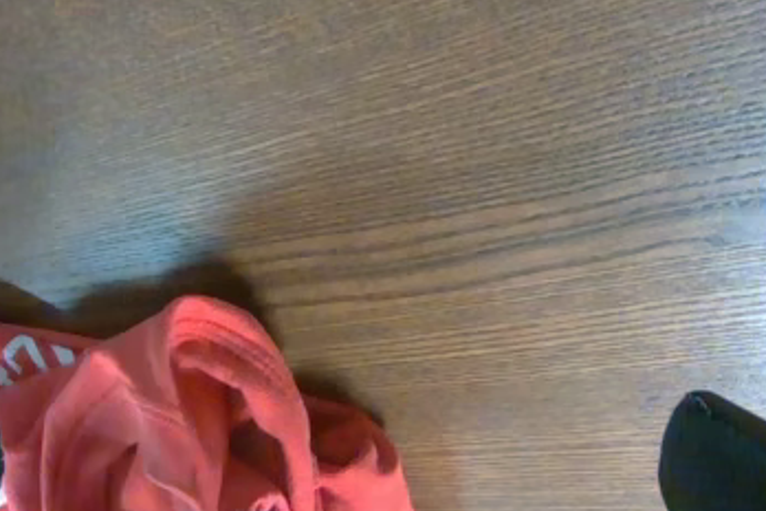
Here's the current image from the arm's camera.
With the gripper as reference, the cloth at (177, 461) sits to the left.
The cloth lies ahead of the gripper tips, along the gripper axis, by 10.9 cm.
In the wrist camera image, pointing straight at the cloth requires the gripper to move down.
